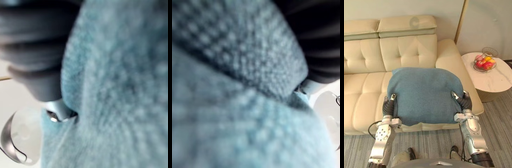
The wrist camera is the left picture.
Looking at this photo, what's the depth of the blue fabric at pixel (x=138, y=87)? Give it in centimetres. It's roughly 4.8cm from the lens.
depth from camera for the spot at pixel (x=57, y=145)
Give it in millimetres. I'd say 86mm.
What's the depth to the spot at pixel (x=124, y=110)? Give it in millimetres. About 50mm from the camera.
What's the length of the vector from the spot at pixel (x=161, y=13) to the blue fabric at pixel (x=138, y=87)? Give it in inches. Straight line: 1.2in.
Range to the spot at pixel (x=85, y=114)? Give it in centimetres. It's roughly 7.7cm from the lens.
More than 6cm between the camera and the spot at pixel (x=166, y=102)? no
